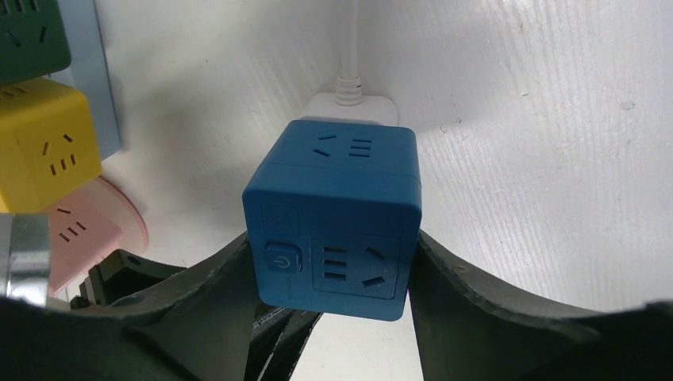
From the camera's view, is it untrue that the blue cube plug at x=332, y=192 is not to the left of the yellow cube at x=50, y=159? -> no
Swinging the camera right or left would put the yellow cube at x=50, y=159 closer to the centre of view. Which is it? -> left
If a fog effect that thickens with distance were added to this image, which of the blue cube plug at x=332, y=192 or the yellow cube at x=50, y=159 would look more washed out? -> the yellow cube
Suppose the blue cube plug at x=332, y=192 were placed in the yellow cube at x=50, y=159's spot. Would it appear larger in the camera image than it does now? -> no
